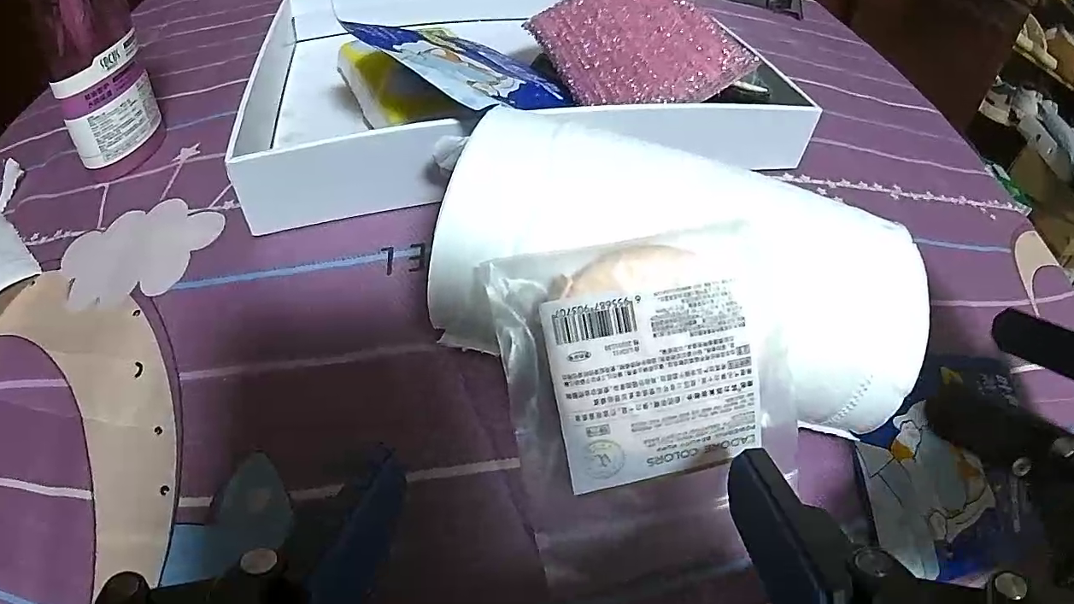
[request] If someone accidentally deleted half the image and the part of the white box at (x=303, y=161) survived, which half went, left or right?
[reply] right
[request] Which is horizontally closer to the image's right edge, the pink sponge or the blue packet at (x=450, y=56)?
[reply] the pink sponge
[request] Cropping away the half of the image with the part of the white box at (x=303, y=161), which half would be kept, left or right?
[reply] right
[request] If the gripper drifted off the pink sponge and ended up over the blue packet at (x=450, y=56), which way did it drift, right or left?
[reply] left
